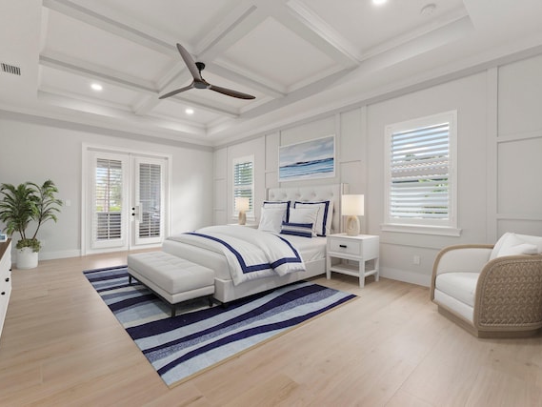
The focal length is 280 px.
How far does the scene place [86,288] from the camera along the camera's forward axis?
11.0 ft

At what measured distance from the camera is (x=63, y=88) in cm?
442

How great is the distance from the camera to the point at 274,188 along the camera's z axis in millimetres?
5460

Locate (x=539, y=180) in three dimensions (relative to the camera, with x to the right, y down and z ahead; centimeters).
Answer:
(255, -22, 275)

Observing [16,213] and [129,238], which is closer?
[16,213]

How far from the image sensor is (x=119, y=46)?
129 inches

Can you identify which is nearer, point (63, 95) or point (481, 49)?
point (481, 49)

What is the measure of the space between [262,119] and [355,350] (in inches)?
167

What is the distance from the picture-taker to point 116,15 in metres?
2.68

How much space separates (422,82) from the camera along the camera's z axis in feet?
11.5

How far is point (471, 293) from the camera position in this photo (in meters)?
2.24

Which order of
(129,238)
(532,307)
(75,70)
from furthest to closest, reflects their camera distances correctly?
(129,238) → (75,70) → (532,307)

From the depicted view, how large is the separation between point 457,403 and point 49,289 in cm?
399

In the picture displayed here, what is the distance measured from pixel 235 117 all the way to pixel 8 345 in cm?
463

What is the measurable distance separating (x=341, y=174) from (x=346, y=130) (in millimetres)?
680

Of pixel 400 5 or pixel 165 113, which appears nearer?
pixel 400 5

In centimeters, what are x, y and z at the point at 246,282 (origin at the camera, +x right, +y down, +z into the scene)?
(-25, 81, 289)

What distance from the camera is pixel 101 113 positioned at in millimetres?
4984

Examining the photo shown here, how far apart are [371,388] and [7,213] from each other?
207 inches

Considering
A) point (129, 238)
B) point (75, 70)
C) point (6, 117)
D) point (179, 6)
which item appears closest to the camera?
point (179, 6)

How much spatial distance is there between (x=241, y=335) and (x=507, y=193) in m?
2.96

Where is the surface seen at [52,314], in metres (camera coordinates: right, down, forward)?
(-2.02, 1.02, 2.57)

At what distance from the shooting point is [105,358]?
1.87 meters
